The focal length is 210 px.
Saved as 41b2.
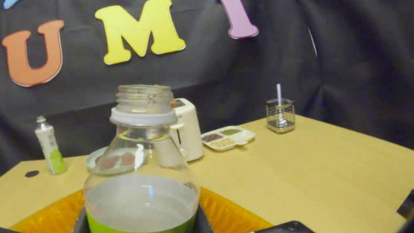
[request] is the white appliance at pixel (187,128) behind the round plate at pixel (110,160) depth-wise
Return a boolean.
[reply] True
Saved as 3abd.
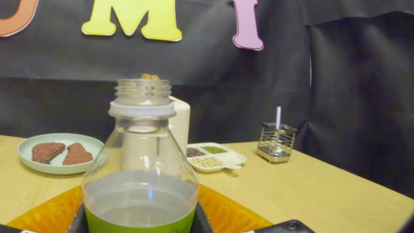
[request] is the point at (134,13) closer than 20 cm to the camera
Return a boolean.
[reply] False
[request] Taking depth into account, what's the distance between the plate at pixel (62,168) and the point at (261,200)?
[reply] 34.8 cm.
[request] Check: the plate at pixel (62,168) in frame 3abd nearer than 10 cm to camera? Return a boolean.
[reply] False
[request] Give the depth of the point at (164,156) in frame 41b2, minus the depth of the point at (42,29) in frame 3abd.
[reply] -32.5 cm.
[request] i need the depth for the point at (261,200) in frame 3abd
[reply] 33.3 cm.
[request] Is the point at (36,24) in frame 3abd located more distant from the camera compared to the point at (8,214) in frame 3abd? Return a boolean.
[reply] True
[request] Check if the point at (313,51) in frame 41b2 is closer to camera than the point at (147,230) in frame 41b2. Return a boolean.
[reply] False
